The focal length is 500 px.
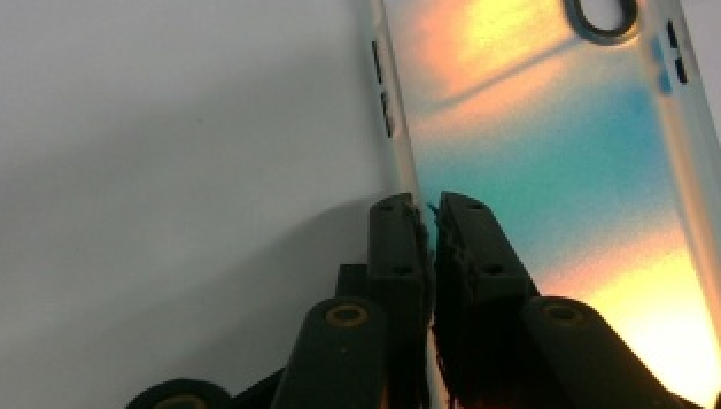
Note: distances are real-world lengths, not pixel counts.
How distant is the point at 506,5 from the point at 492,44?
0.012 m

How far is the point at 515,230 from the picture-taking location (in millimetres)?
115

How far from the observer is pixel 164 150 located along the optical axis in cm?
11.7

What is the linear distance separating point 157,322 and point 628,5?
140 millimetres

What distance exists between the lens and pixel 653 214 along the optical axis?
0.384 ft

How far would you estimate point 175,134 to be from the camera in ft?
0.388

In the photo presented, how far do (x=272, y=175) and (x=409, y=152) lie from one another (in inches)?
1.29

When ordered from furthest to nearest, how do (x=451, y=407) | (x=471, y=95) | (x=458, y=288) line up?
1. (x=471, y=95)
2. (x=451, y=407)
3. (x=458, y=288)

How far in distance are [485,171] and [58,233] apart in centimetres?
9.8

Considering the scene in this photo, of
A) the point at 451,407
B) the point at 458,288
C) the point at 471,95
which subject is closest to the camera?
the point at 458,288

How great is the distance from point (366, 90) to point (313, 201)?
0.099 ft

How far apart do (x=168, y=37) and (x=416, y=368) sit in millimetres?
98

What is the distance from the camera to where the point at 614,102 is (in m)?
0.123

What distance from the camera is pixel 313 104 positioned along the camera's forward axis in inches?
4.76

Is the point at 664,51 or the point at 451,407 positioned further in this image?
the point at 664,51

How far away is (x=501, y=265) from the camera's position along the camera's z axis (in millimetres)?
75

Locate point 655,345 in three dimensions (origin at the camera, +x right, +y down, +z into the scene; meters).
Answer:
(0.068, 0.032, 0.110)

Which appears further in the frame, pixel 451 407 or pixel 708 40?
pixel 708 40

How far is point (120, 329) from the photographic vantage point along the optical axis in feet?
0.355

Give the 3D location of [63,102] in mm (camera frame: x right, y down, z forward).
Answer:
(-69, -24, 119)

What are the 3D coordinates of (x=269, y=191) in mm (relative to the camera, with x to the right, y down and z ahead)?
(-21, -3, 116)

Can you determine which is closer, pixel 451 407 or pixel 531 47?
pixel 451 407

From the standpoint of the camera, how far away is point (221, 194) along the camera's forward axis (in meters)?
0.115
